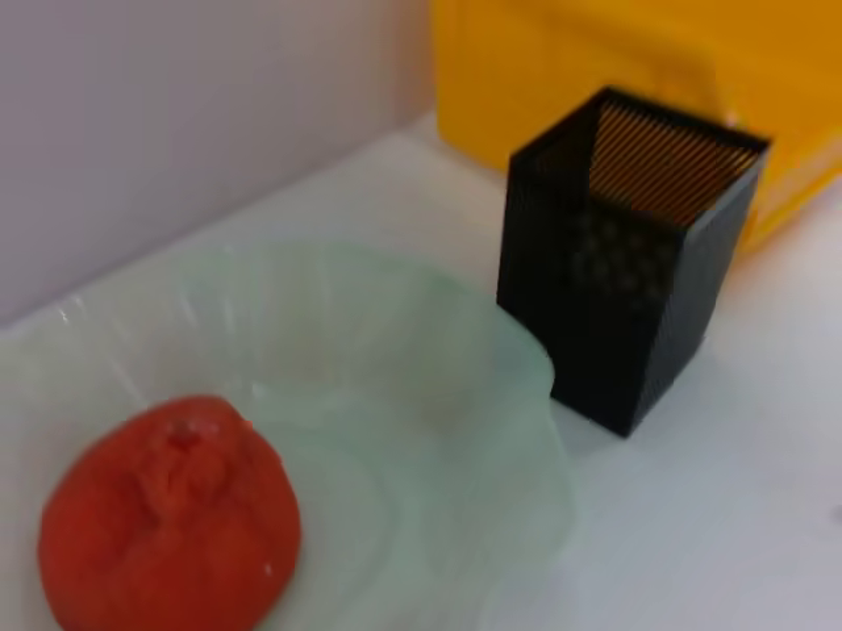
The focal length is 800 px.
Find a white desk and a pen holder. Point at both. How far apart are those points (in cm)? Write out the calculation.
White desk: pixel (737, 514), depth ≈ 30.8 cm
Pen holder: pixel (619, 263), depth ≈ 29.2 cm
Offset across the image ≈ 10.7 cm
Depth offset = 30.8 − 29.2 = 1.6 cm
Straight-line distance = √(offset across the image² + depth offset²) = √(10.7² + 1.6²) = 10.8 cm
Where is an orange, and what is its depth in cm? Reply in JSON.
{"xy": [169, 519], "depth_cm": 24.2}
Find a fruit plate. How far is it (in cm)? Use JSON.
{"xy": [447, 435], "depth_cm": 32.2}
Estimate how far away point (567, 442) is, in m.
0.331
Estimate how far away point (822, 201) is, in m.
0.435
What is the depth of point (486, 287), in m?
0.395
